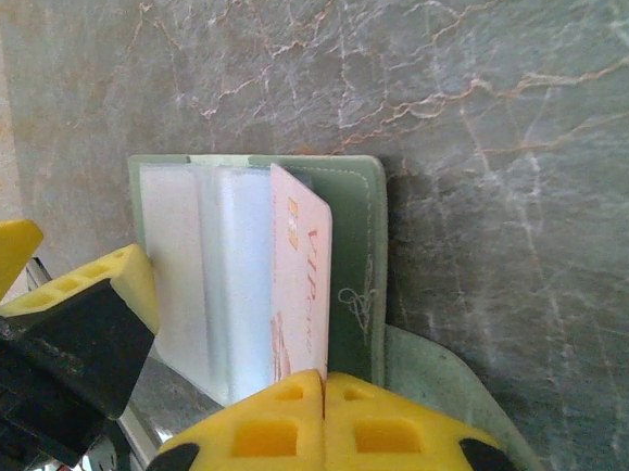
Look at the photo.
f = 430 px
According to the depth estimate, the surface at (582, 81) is 68 millimeters from the camera.
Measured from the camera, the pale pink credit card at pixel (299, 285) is 103 millimeters away.
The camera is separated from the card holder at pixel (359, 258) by 105 millimeters.
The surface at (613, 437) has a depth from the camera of 72 millimeters.
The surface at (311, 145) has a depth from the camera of 120 millimeters.
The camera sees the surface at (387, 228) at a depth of 103 millimeters.
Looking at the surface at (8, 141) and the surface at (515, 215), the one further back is the surface at (8, 141).
